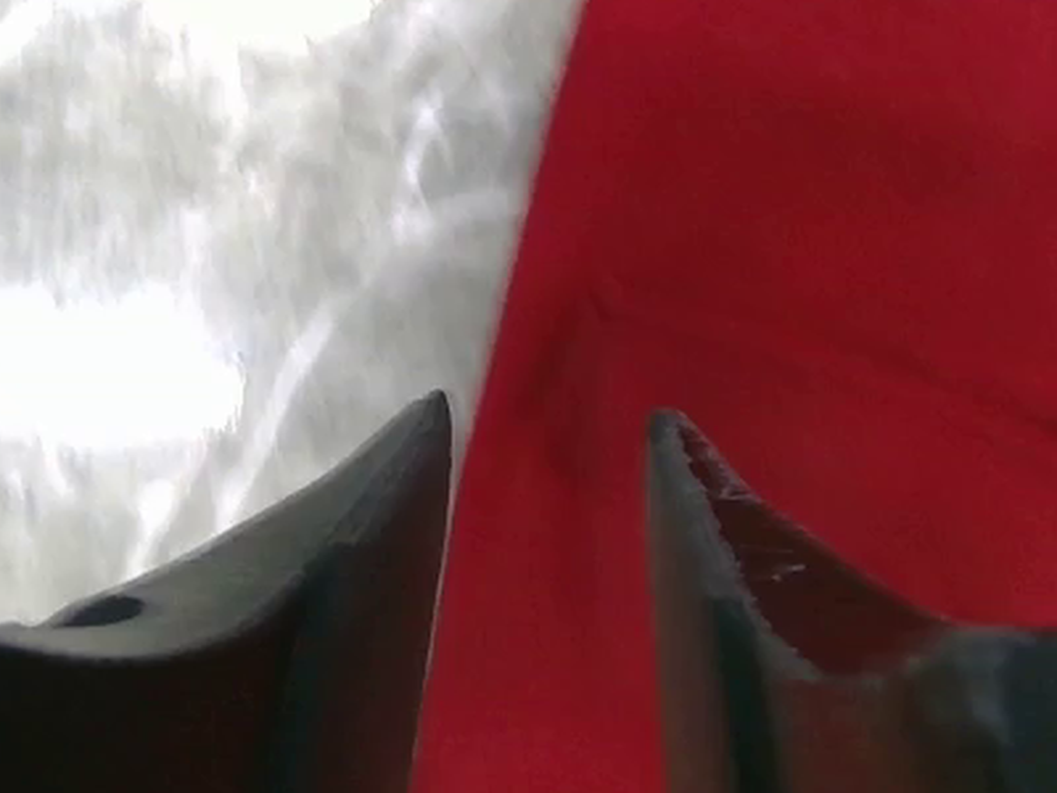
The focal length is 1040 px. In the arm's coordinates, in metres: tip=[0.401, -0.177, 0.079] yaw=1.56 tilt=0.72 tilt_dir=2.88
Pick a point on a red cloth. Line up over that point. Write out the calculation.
Red cloth: pixel (989, 173)
Going straight down, the gripper lands at: (492, 333)
Gap right in the image ≈ 0.104 m
Gap up in the image ≈ 0.033 m
Image right, in the arm's axes = (cos(yaw), sin(yaw)) = (cos(1.56), sin(1.56)) = (0.011, 1.000)
Image up, in the arm's axes = (-sin(yaw), cos(yaw)) = (-1.000, 0.011)
Move = gap right × image right + gap up × image up = 0.104 × (0.011, 1.000) + 0.033 × (-1.000, 0.011) = (-0.032, 0.104) m
Goal = tip + move = (0.401, -0.177) + (-0.032, 0.104) = (0.369, -0.073) m
Length of the move = √((-0.032)² + 0.104²) = 0.109 m
Lined up to begin with (within 0.02 m)? 0.109 ≥ 0.02, so no
